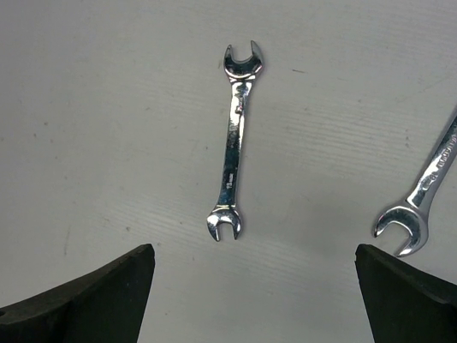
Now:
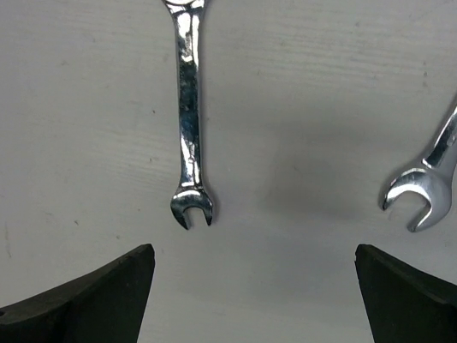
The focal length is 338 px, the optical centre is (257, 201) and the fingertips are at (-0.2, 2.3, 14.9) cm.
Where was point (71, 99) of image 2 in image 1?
[146, 134]
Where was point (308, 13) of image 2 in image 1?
[326, 91]
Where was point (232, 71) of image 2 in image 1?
[268, 124]
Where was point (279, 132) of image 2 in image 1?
[298, 172]
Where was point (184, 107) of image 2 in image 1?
[230, 145]
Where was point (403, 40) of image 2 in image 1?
[391, 114]
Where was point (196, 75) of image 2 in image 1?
[242, 125]
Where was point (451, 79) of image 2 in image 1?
[426, 143]
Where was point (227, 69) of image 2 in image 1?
[265, 122]
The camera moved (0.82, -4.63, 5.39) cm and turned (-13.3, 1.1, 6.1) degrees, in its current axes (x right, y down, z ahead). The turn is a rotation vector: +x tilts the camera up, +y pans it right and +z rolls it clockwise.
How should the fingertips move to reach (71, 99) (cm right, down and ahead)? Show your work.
Match in image 1: (146, 134)
Lens distortion: small
Corrected for the turn = (146, 134) rotated by (13.3, -1.1, -6.1) degrees = (119, 60)
Shift in x = 119 − 71 = 48 px
Pixels from centre = 119 − 257 = -138 px
Depth = (focal length × move right − pixels from centre × move ahead) / shift = (338 × 0.82 − (-138) × 5.39) / 48 = (277.16 − (-743.82)) / 48 = 1020.98 / 48 = 21.3 cm
Right of the camera = (x − centre x) × depth / focal length = (71 − 257) × 21.3 / 338 = -11.7 cm
Down from the camera = (y − centre y) × depth / focal length = (99 − 201) × 21.3 / 338 = -6.4 cm
From the fingertips = (right, down, depth) − fingertips = (-11.7, -6.4, 21.3) − (-0.2, 2.3, 14.9) = (-11.5, -8.7, 6.4) cm
Between the fingers? no
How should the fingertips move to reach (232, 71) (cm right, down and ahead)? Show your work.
Match in image 1: (268, 124)
Lens distortion: small
Corrected for the turn = (268, 124) rotated by (13.3, -1.1, -6.1) degrees = (249, 35)
Shift in y = 35 − 71 = -36 px
Pixels from centre = 35 − 201 = -166 px
Depth = (focal length × move down − pixels from centre × move ahead) / shift = (338 × (-4.63) − (-166) × 5.39) / (-36) = (-1564.94 − (-894.74)) / (-36) = -670.2 / (-36) = 18.6 cm
Right of the camera = (x − centre x) × depth / focal length = (232 − 257) × 18.6 / 338 = -1.4 cm
Down from the camera = (y − centre y) × depth / focal length = (71 − 201) × 18.6 / 338 = -7.2 cm
From the fingertips = (right, down, depth) − fingertips = (-1.4, -7.2, 18.6) − (-0.2, 2.3, 14.9) = (-1.2, -9.5, 3.7) cm
Between the fingers? no
